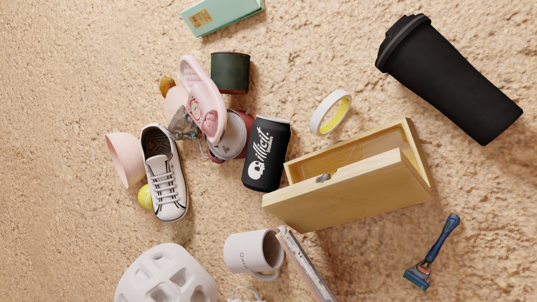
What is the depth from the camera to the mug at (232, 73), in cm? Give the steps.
Edge pixels: (230, 51), (230, 94)
True size parallel to the image plane ≈ 9.2 cm
Size in the image = 94 - 51 = 43 px
Focal length ≈ 380 px
Distance = focal length · true size / size in the image = 380 · 9.2 / 43 = 81.3 cm
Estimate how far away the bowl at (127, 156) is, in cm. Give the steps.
Edge pixels: (118, 132), (135, 184)
True size parallel to the image plane ≈ 14.1 cm
Size in the image = √((135 - 118)² + (184 - 132)²) = 55 px
Distance = focal length · true size / size in the image = 380 · 14.1 / 55 = 97.4 cm
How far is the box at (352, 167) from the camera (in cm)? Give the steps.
Edge pixels: (262, 207), (422, 150)
True size parallel to the image plane ≈ 29.5 cm
Size in the image = √((422 - 262)² + (207 - 150)²) = 170 px
Distance = focal length · true size / size in the image = 380 · 29.5 / 170 = 65.9 cm
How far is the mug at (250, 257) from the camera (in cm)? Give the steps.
Edge pixels: (223, 254), (284, 254)
True size parallel to the image plane ≈ 12.9 cm
Size in the image = 284 - 223 = 61 px
Distance = focal length · true size / size in the image = 380 · 12.9 / 61 = 80.4 cm
